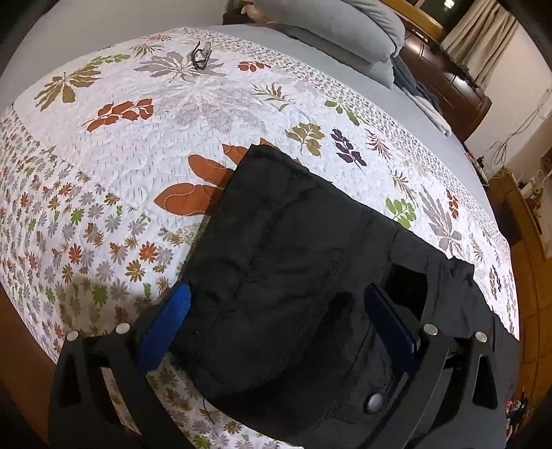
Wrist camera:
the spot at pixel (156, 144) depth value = 16.0 centimetres
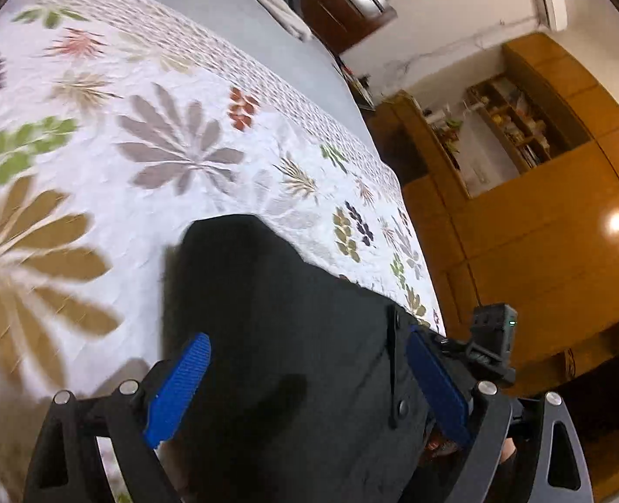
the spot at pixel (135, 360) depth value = 12.6 centimetres
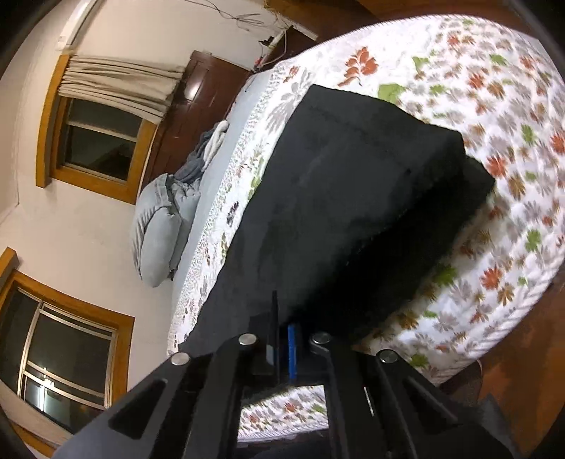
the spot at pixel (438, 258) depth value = 8.8 centimetres
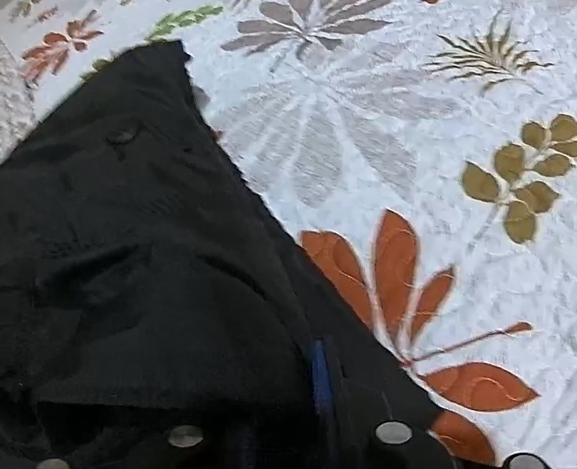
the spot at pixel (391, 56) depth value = 31.1 centimetres
